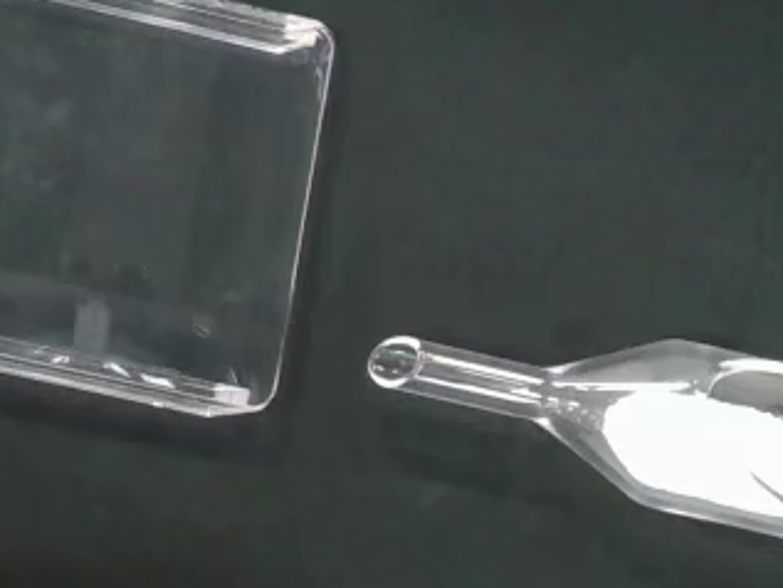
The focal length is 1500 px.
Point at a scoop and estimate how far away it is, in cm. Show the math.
Position in the image: (707, 431)
Edges: (609, 479), (639, 346)
Size in pixels = √((639 − 609)² + (479 − 346)²) = 136 px
True size ≈ 2.9 cm
Distance from the camera = focal length × true size / size in pixels = 1500 × 2.9 / 136 = 32.0 cm
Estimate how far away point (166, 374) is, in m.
0.313
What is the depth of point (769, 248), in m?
0.349
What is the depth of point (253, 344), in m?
0.319
